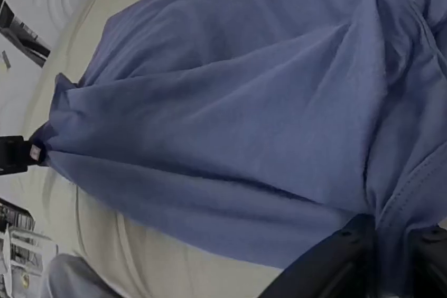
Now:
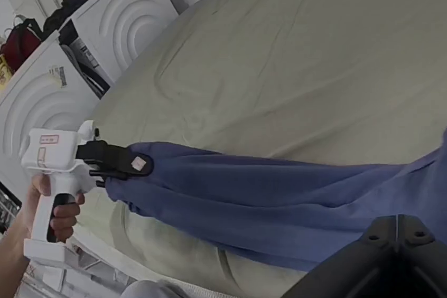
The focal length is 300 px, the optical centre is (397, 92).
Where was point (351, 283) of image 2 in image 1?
on the gripper
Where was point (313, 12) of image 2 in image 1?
out of view
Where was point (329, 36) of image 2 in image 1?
out of view
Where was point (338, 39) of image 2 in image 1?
out of view
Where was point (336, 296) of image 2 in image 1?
on the gripper
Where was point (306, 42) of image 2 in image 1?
out of view
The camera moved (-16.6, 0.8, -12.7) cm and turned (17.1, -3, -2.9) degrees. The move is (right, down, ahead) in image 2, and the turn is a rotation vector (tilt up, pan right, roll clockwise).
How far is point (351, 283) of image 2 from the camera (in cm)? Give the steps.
In image 1: it moves with the camera, so can't triangulate
Depth by eye ~ 6.7 cm
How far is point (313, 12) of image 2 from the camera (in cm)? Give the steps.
In image 1: out of view, so can't triangulate
Depth by eye ~ 67.8 cm
